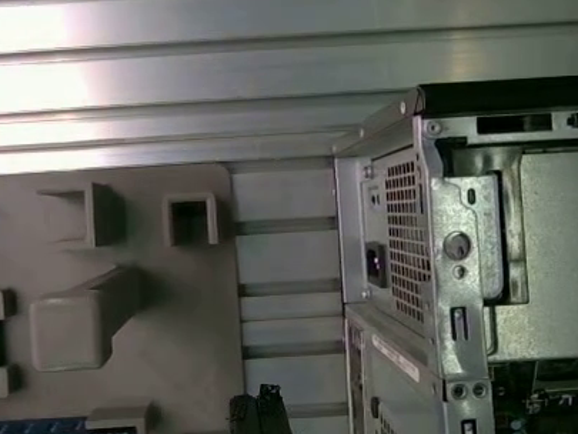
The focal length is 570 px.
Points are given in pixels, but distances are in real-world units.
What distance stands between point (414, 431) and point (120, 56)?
277 mm

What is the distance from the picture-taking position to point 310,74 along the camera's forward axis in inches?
14.55

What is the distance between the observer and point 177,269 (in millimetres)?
356

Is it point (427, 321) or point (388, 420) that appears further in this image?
point (388, 420)

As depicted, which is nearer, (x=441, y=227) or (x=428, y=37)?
(x=441, y=227)

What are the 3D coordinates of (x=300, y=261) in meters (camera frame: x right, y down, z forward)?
(0.007, 0.029, 0.369)

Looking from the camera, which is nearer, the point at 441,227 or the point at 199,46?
the point at 441,227

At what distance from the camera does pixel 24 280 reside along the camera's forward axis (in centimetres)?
34.4

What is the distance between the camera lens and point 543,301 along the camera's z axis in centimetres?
21.9

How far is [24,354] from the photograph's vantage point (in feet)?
1.131

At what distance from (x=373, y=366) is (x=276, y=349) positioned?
87 millimetres

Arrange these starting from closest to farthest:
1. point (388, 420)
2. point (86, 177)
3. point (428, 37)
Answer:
point (388, 420), point (86, 177), point (428, 37)

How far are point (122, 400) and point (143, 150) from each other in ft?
0.525

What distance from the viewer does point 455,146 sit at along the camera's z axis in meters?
0.205

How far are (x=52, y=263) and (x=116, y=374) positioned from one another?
0.082 m

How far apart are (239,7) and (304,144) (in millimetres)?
100

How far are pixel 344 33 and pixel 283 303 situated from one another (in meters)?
0.180

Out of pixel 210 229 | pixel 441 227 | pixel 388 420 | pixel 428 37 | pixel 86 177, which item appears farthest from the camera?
pixel 428 37

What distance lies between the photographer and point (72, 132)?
1.159 feet

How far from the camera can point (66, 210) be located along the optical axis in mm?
347

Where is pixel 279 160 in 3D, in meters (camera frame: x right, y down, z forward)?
(-0.007, -0.037, 0.368)

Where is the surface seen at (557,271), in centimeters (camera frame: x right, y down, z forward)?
(9.8, 2.0, 21.9)

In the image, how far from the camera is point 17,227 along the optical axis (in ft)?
1.128
